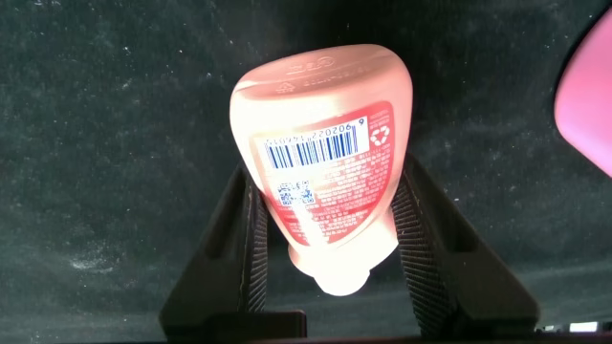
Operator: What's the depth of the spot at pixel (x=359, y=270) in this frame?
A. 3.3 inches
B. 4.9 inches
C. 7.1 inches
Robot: B
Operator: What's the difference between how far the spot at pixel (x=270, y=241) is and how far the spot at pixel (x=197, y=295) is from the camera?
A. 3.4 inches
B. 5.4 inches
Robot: A
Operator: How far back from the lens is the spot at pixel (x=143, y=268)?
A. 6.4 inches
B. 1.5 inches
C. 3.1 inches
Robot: A
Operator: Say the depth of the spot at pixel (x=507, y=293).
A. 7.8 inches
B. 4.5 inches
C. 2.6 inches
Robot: C
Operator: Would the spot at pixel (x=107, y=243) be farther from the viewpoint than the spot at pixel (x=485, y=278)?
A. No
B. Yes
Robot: B
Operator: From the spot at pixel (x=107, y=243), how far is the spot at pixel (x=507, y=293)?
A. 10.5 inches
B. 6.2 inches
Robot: B
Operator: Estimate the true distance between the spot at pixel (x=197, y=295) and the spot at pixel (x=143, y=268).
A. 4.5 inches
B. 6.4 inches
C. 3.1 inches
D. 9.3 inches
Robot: A
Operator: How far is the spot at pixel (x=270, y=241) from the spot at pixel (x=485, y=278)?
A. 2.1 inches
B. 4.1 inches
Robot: B
